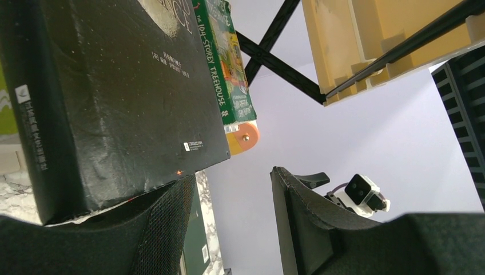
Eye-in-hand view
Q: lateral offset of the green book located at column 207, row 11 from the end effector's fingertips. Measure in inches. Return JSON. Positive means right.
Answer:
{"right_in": -1.4}
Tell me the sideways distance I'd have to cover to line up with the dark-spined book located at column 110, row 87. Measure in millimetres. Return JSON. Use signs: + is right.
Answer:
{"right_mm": -41}
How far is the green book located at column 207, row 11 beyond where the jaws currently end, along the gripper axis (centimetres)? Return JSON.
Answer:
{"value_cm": 22.5}
